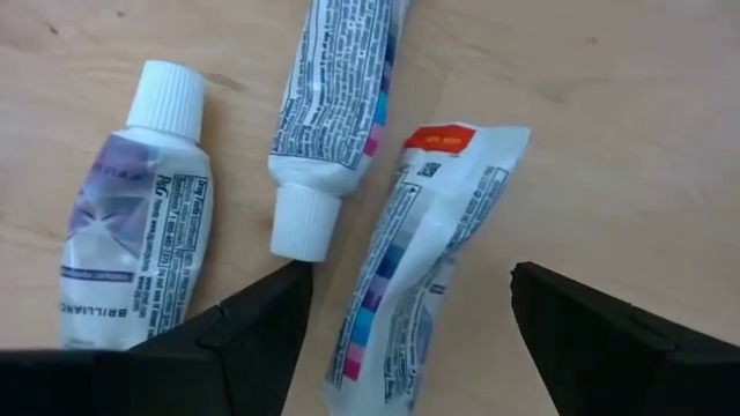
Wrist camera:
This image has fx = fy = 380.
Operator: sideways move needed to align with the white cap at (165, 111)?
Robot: Left 5.9 cm
